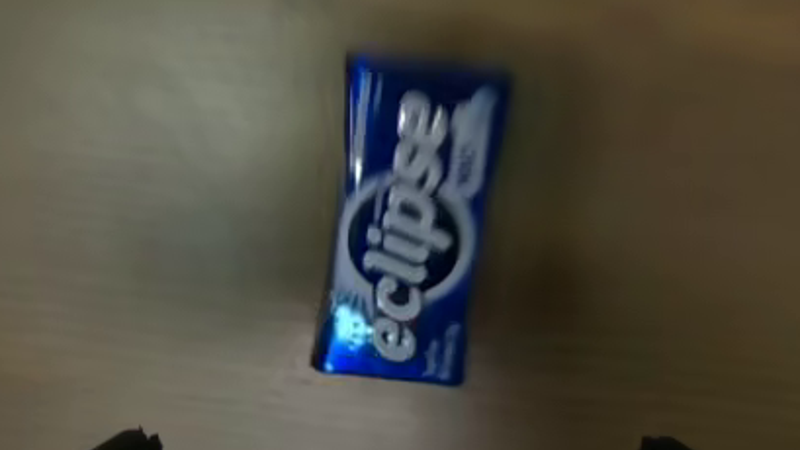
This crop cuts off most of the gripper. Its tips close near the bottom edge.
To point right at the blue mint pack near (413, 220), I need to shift 0 centimeters to the right and 1 centimeter up.
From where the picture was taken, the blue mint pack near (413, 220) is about 15 centimeters away.
